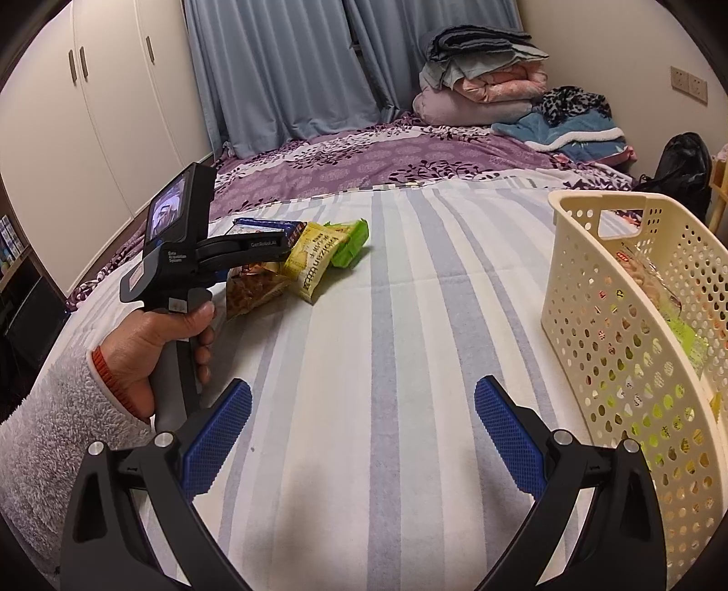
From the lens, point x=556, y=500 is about 0.040 m away.
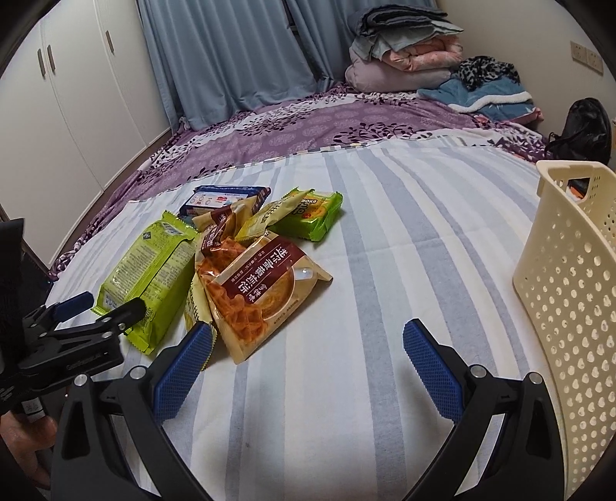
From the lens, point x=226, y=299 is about 0.170 m away.
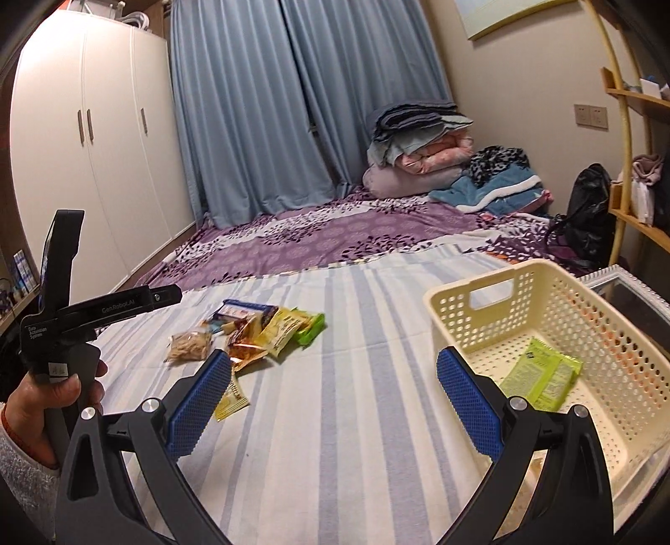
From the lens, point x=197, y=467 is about 0.204 m away.
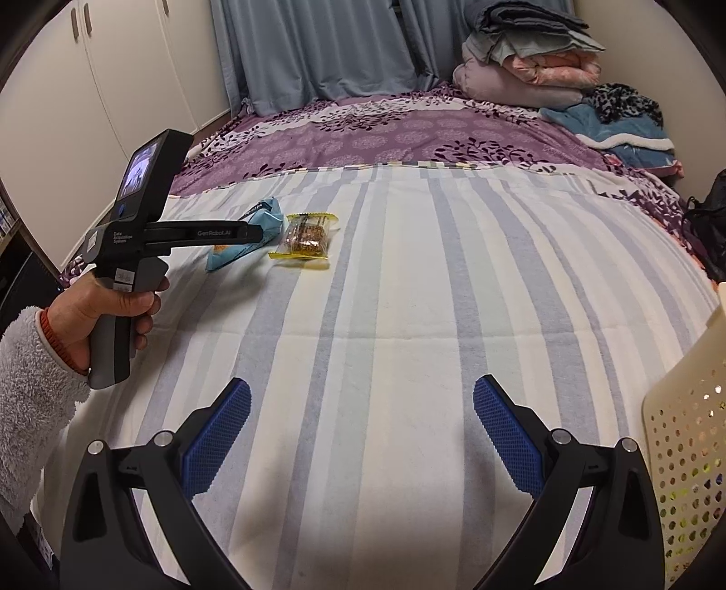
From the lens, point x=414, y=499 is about 0.118 m away.
